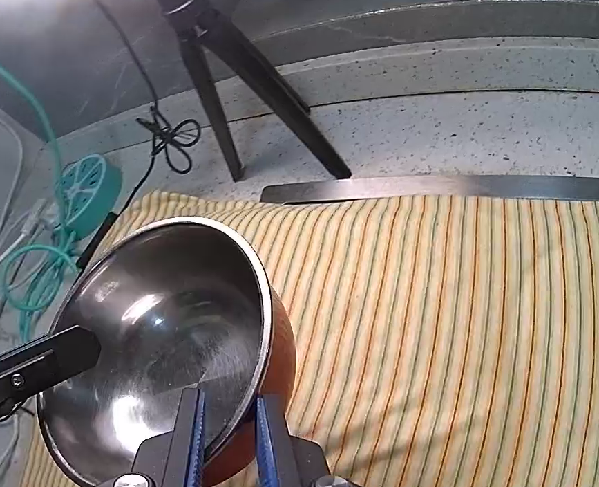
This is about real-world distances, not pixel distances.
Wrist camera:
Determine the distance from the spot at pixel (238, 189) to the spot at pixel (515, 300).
The distance is about 26 cm.
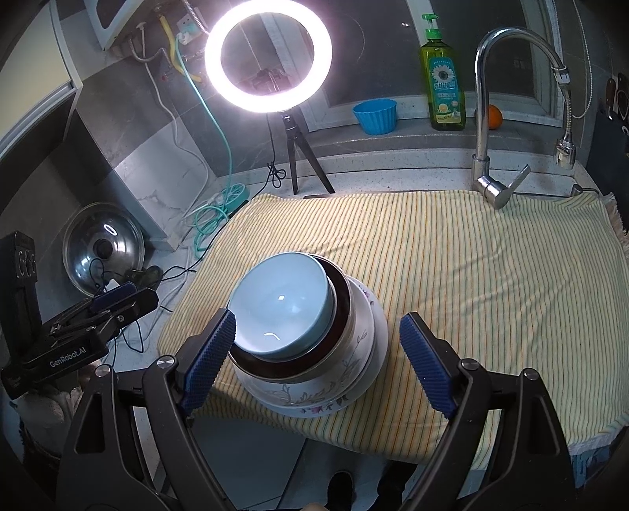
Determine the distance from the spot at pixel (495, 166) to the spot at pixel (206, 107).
The distance is about 70 cm.
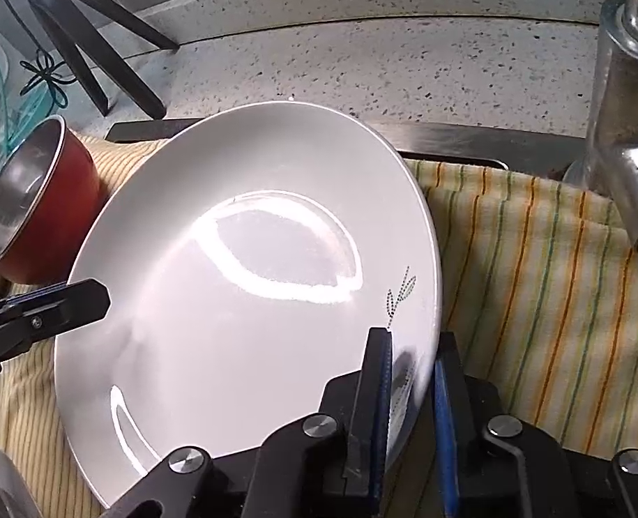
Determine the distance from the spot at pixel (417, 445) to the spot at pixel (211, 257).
The distance is about 12 cm.
